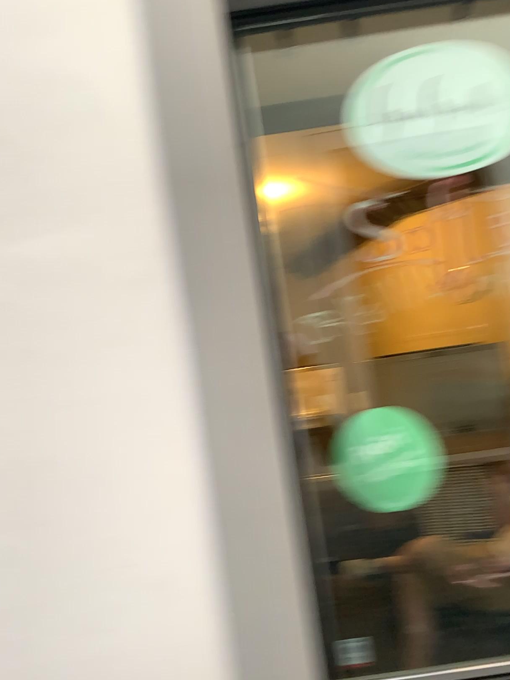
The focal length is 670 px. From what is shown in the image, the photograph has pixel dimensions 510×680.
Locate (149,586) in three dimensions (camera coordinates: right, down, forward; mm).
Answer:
(-234, 545, 1500)

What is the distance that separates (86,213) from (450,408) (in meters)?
2.67

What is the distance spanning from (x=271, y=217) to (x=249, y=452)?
10.9 ft

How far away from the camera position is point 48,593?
1.51 metres

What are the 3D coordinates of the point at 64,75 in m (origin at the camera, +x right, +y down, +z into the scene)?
(-0.44, -0.62, 1.54)

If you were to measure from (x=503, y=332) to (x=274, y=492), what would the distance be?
314 cm

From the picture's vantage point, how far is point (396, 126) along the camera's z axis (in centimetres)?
180

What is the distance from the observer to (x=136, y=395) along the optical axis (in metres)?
1.51

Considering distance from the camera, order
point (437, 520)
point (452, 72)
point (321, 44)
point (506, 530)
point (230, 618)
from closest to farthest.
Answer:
point (230, 618) < point (452, 72) < point (321, 44) < point (506, 530) < point (437, 520)

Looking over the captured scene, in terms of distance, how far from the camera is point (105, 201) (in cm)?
153

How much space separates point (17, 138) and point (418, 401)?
9.07 feet

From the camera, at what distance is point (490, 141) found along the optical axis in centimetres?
182

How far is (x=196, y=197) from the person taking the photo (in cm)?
150

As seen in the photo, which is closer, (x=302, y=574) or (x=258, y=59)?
(x=302, y=574)

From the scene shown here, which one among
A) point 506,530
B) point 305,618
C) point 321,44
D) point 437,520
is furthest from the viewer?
point 437,520

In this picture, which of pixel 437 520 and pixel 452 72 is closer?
pixel 452 72

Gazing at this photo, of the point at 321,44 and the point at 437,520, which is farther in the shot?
the point at 437,520

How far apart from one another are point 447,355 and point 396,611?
139 cm

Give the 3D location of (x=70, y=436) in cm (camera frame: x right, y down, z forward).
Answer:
(-41, 22, 152)

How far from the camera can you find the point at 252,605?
1.47 m

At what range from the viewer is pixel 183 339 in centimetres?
150

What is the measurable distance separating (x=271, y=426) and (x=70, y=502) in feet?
1.59

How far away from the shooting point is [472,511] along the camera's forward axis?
3535 millimetres
